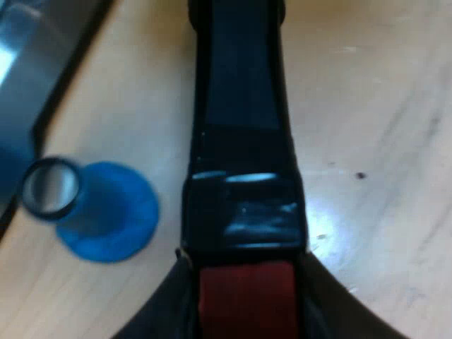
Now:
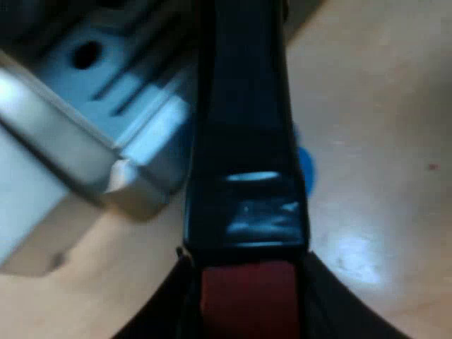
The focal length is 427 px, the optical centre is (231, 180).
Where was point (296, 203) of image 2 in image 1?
on the gripper
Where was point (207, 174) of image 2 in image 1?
moved
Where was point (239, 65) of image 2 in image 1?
moved
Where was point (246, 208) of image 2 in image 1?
moved
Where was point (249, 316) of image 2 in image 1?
moved
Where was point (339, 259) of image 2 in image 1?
hidden
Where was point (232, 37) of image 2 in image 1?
moved
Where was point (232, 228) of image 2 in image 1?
moved
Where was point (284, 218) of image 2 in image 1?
moved
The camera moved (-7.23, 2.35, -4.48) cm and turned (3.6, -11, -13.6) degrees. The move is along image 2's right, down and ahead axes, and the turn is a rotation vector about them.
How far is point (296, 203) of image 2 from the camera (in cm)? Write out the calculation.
Same point in image 1: it moves with the camera, so can't triangulate
Depth ≈ 8.9 cm
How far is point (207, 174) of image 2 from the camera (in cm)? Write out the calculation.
Same point in image 1: it moved, so can't triangulate
Depth ≈ 8.9 cm
